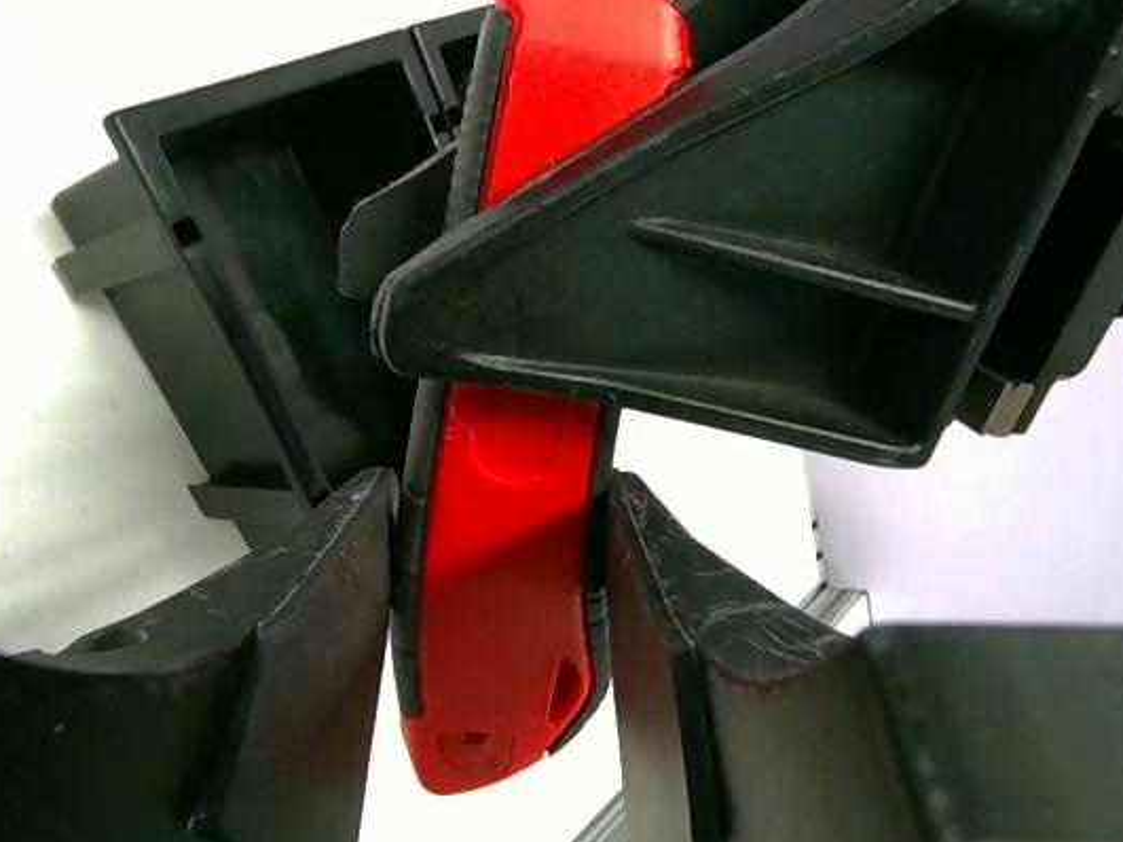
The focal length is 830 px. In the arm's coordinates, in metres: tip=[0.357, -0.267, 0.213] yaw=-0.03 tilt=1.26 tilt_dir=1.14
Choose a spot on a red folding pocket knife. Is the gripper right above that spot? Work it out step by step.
Red folding pocket knife: at (504, 580)
Going straight down, the gripper lands at: (61, 514)
Offset right in the image ≈ -0.008 m (measured in the arm's xy plane; from this camera angle, the point appears right of the landing spot)
Offset up in the image ≈ -0.015 m
Image right, in the arm's axes = (cos(yaw), sin(yaw)) = (cos(-0.03), sin(-0.03)) = (1.000, -0.030)
Image up, in the arm's axes = (-sin(yaw), cos(yaw)) = (0.030, 1.000)
Move = offset right × image right + offset up × image up = -0.008 × (1.000, -0.030) + (-0.015) × (0.030, 1.000) = (-0.008, -0.015) m
New position = tip + move = (0.357, -0.267) + (-0.008, -0.015) = (0.349, -0.282) m
Distance to move = √((-0.008)² + (-0.015)²) = 0.017 m
Lined up (within 0.02 m)? 0.017 < 0.02, so yes
